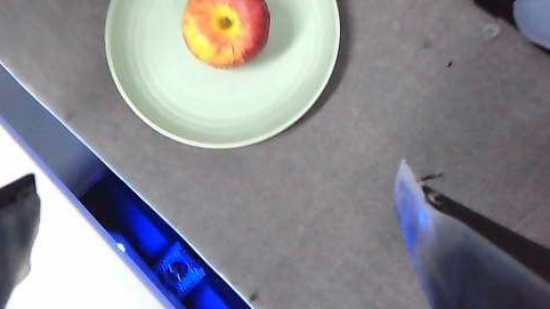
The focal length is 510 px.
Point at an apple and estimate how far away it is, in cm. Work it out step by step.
Pixel: (226, 23)
Edge pixels: (183, 23), (268, 23)
Apparent size = 268 - 183 = 85 px
Actual size ≈ 6.5 cm
Depth = focal length × actual size / apparent size = 510 × 6.5 / 85 = 39.0 cm
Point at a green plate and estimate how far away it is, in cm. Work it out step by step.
Pixel: (208, 107)
Edge pixels: (105, 33), (339, 33)
Apparent size = 339 - 105 = 234 px
Actual size ≈ 19.7 cm
Depth = focal length × actual size / apparent size = 510 × 19.7 / 234 = 42.9 cm
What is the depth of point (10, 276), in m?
0.112
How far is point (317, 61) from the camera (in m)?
0.428
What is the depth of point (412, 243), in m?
0.123
